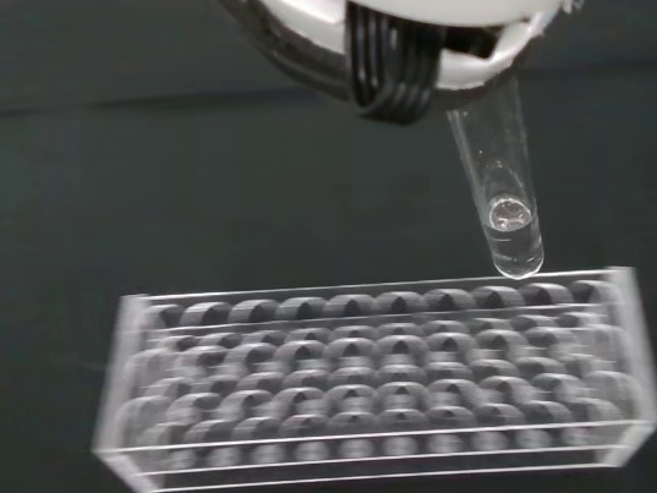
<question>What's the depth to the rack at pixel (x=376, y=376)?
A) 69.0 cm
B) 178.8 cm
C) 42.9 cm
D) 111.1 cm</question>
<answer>C</answer>
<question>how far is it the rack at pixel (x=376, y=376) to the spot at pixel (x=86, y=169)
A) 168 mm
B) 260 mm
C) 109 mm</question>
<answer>B</answer>
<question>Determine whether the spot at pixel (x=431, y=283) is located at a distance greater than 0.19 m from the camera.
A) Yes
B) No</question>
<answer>A</answer>
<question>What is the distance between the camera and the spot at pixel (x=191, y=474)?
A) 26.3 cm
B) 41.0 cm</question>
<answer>B</answer>
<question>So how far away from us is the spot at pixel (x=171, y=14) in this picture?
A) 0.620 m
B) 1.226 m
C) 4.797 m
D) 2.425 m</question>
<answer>A</answer>
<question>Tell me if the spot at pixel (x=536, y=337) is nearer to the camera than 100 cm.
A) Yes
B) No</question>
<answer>A</answer>
